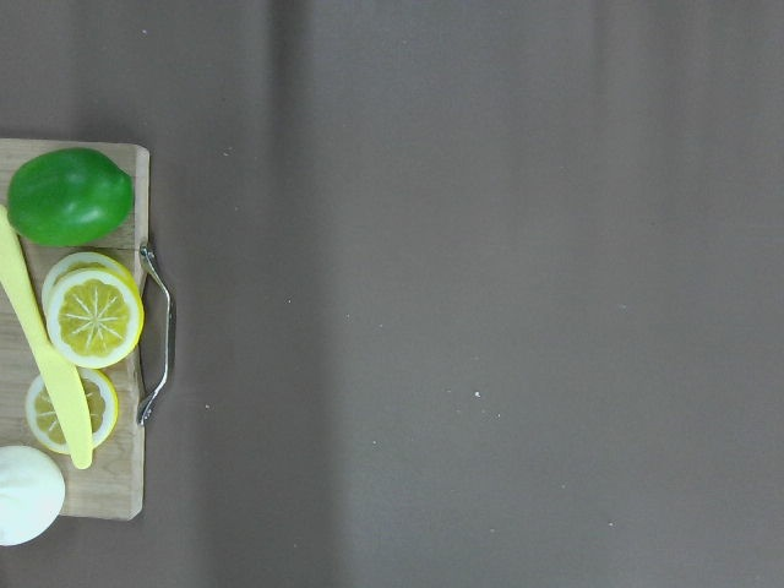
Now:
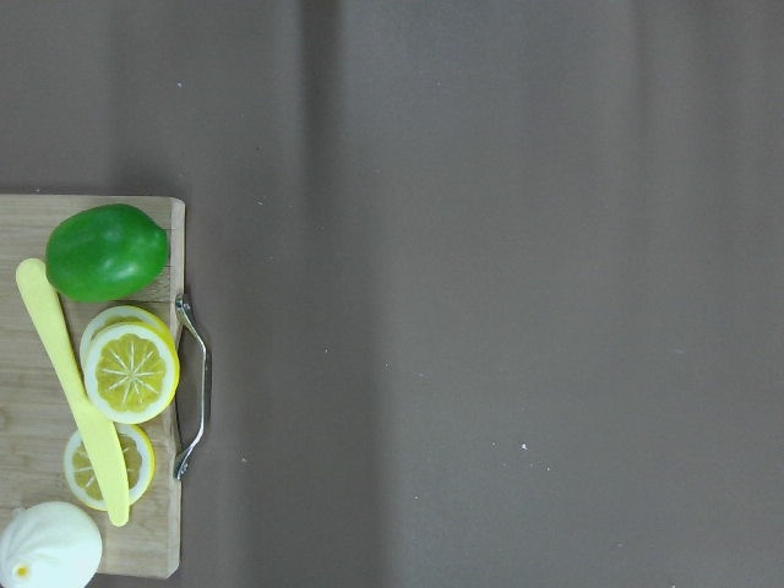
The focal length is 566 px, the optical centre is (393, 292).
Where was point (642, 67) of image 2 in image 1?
[599, 34]
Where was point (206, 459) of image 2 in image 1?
[169, 406]
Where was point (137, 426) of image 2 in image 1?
[101, 371]
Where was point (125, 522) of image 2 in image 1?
[88, 465]
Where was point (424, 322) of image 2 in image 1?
[385, 275]
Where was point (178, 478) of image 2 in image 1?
[141, 423]
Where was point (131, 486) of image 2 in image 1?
[94, 431]
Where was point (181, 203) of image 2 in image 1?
[146, 152]
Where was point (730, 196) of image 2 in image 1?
[676, 161]
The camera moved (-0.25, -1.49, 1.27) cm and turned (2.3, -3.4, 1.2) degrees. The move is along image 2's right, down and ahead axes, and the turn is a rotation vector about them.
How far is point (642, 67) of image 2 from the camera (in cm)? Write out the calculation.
In image 1: (599, 34)
Lens distortion: small
Corrected for the turn = (599, 34) rotated by (-2.3, 3.4, -1.2) degrees = (629, 51)
Disparity in y = 51 − 67 = -16 px
Pixels from centre = 51 − 292 = -241 px
Depth = (focal length × move down − pixels from centre × move ahead) / disparity = (566 × (-1.49) − (-241) × 1.27) / (-16) = (-843.34 − (-306.07)) / (-16) = -537.27 / (-16) = 33.6 cm
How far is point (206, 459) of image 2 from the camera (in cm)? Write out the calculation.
In image 1: (169, 406)
Lens distortion: small
Corrected for the turn = (169, 406) rotated by (-2.3, 3.4, -1.2) degrees = (208, 431)
Disparity in y = 431 − 459 = -28 px
Pixels from centre = 431 − 292 = 139 px
Depth = (focal length × move down − pixels from centre × move ahead) / disparity = (566 × (-1.49) − 139 × 1.27) / (-28) = (-843.34 − 176.53) / (-28) = -1019.87 / (-28) = 36.4 cm
